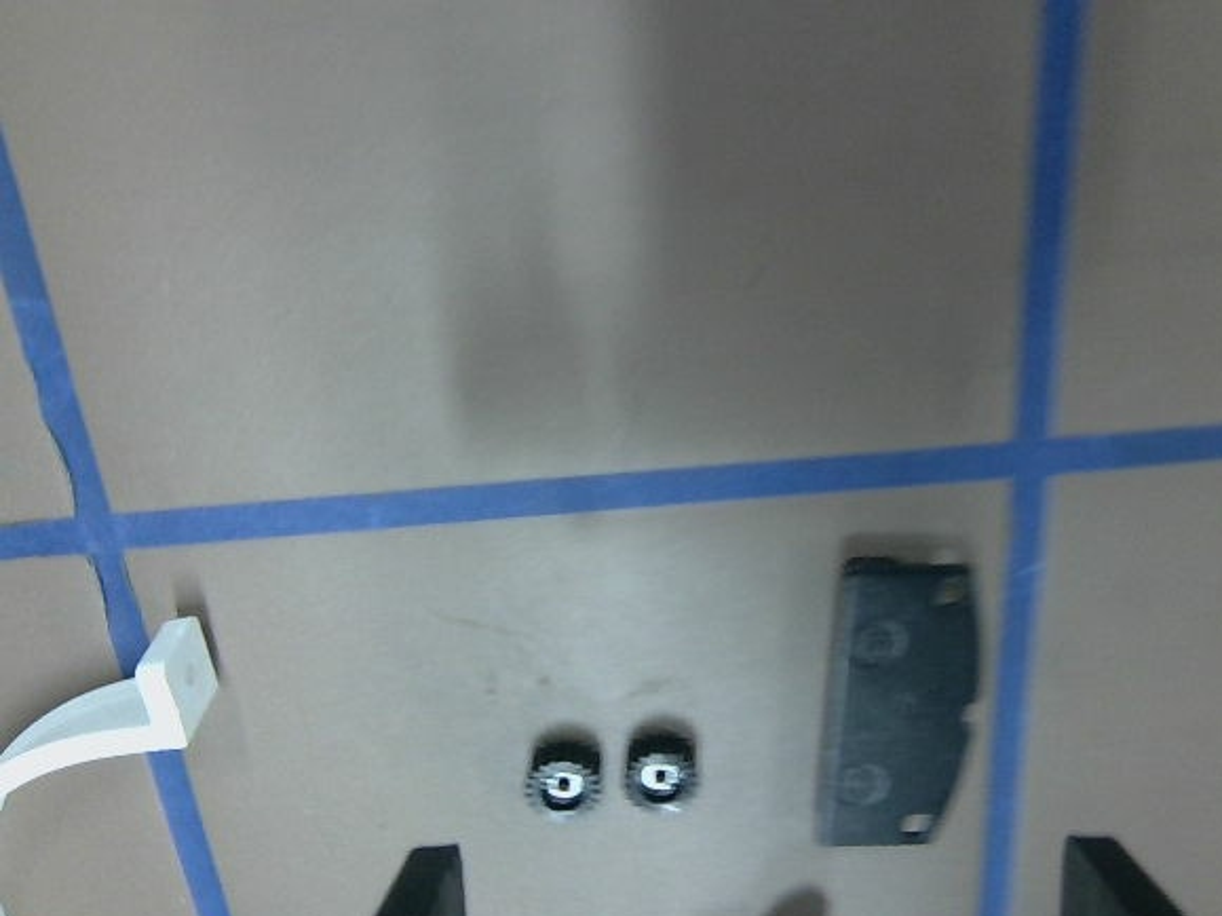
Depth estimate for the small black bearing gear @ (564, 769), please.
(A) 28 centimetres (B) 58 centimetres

A

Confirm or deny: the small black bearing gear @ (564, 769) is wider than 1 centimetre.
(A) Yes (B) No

A

